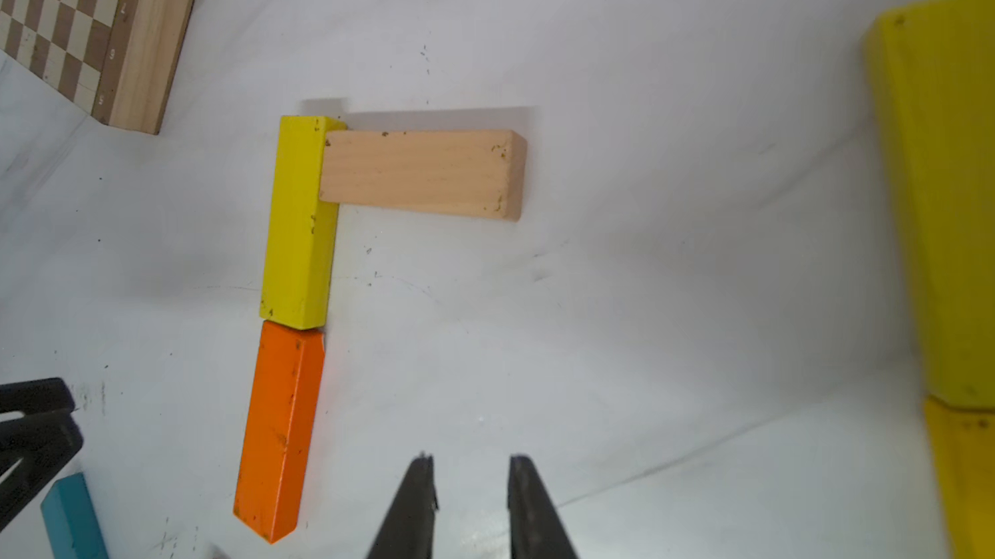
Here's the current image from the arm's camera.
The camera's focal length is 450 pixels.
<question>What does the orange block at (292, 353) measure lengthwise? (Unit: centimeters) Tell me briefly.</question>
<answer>Around 8.8 centimetres, longest side.</answer>
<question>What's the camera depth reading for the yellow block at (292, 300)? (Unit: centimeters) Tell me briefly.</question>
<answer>I'd estimate 19.7 centimetres.</answer>
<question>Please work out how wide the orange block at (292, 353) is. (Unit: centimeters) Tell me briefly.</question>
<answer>Somewhere near 3.1 centimetres.</answer>
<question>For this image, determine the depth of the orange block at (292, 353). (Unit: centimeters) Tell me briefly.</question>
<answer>19.7 centimetres or so.</answer>
